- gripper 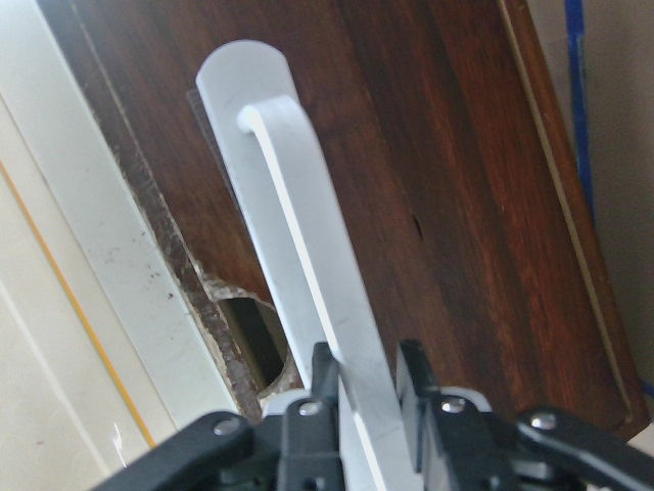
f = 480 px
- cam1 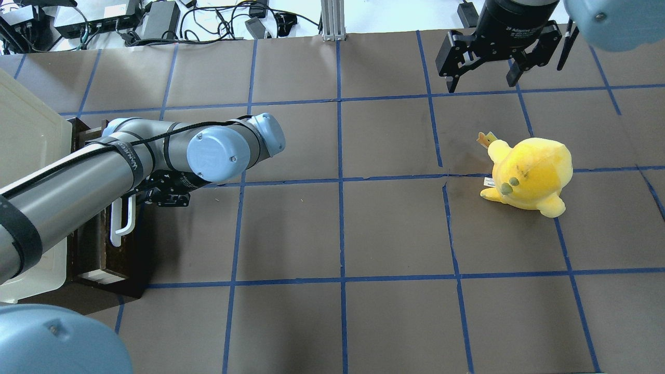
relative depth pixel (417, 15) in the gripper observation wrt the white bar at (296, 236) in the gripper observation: 3.5 inches
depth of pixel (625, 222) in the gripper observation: 9.3 inches
